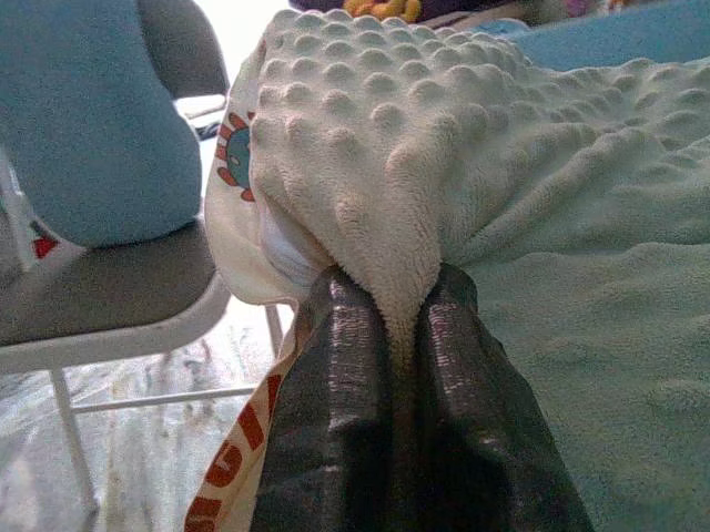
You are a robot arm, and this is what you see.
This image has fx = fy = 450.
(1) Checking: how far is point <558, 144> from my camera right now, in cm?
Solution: In this image, the depth of point <558, 144> is roughly 12.3 cm.
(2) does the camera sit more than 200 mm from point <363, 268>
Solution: Nope
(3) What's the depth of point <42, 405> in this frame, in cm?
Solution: Relative to the camera, point <42, 405> sits at a depth of 105.5 cm.
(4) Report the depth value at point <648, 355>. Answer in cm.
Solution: From where the picture was taken, point <648, 355> is about 8.5 cm away.
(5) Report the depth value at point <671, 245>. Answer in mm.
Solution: The depth of point <671, 245> is 103 mm.
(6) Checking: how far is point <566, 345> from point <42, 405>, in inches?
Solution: Straight-line distance, point <566, 345> to point <42, 405>: 50.4 in.
